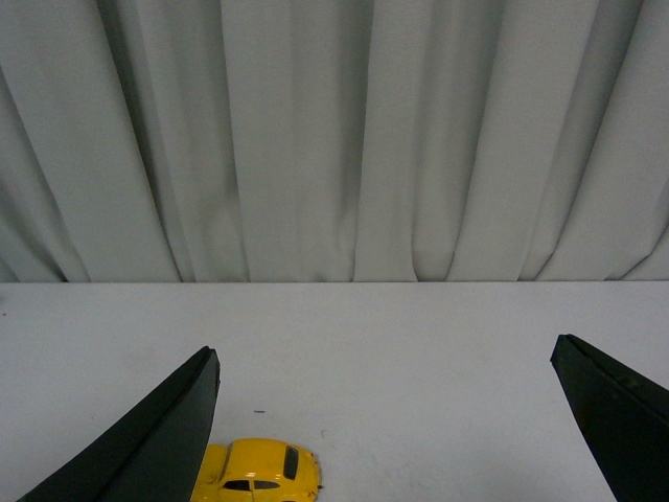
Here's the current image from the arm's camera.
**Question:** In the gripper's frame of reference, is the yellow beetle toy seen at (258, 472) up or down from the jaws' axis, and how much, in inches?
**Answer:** 8.3 down

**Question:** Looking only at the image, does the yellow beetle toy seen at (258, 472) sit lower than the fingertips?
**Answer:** yes

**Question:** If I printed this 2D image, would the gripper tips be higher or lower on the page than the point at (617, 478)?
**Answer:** higher

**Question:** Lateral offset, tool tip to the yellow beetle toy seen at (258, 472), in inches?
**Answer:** 2.5 to the left

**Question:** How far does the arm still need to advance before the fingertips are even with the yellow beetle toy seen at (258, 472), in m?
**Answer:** 0.102

